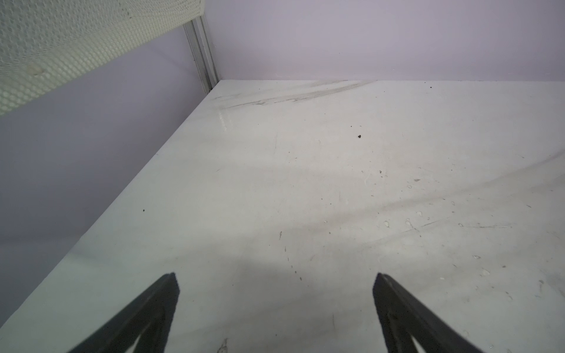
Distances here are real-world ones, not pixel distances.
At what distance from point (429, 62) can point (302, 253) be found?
39.5 centimetres

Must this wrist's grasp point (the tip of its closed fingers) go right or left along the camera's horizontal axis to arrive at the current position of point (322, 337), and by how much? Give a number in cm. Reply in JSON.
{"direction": "right", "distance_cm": 3.1}

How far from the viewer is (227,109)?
13.76 inches

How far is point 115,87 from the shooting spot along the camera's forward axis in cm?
26.7

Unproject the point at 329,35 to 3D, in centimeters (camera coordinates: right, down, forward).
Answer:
(9.4, -23.6, 36.2)

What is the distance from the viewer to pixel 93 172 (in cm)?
24.6

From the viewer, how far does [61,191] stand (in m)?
0.219

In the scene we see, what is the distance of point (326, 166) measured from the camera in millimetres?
233

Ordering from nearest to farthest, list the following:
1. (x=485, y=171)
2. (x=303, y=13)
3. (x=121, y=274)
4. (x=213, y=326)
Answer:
(x=213, y=326) < (x=121, y=274) < (x=485, y=171) < (x=303, y=13)

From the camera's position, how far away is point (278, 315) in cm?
14.3

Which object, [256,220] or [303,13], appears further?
[303,13]

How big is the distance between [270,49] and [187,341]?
1.429ft

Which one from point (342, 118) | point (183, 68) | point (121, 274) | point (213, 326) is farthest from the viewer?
point (183, 68)

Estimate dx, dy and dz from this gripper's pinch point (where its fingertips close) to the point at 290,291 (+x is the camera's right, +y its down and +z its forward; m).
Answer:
(0.010, 0.033, 0.058)

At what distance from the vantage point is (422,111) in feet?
0.932

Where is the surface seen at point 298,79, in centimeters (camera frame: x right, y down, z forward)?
(4.3, -18.9, 42.6)

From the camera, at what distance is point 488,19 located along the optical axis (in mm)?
301

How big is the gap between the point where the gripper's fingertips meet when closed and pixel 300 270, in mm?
73

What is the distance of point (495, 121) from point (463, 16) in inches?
6.84

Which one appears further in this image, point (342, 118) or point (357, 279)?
point (342, 118)

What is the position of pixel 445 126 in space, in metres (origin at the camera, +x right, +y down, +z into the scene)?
(0.217, -0.057, 0.257)

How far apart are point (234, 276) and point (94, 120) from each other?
0.827ft

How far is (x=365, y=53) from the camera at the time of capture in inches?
14.42

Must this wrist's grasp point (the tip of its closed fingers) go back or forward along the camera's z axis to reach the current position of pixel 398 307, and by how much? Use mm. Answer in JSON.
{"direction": "back", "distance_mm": 17}

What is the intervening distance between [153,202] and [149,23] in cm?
16.5

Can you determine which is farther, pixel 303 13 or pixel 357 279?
pixel 303 13
